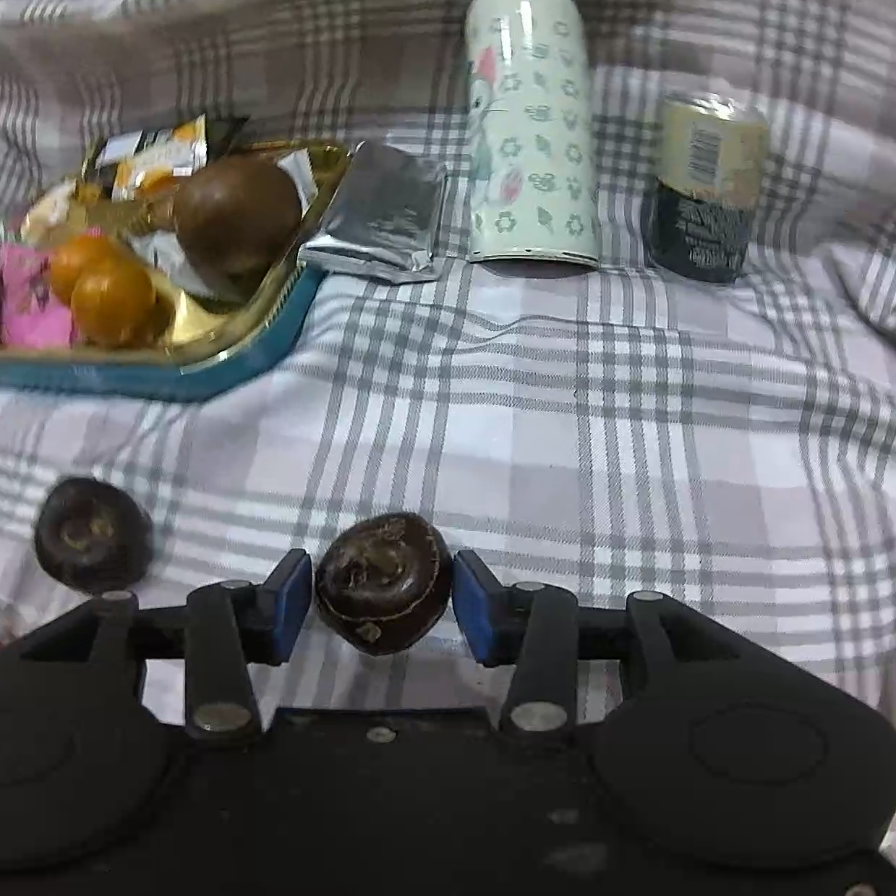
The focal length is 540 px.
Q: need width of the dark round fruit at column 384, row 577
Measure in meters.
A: roughly 0.032 meters
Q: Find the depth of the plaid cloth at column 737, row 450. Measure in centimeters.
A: Looks like 17.7 centimeters.
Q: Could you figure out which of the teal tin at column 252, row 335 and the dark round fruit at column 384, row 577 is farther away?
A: It's the teal tin.
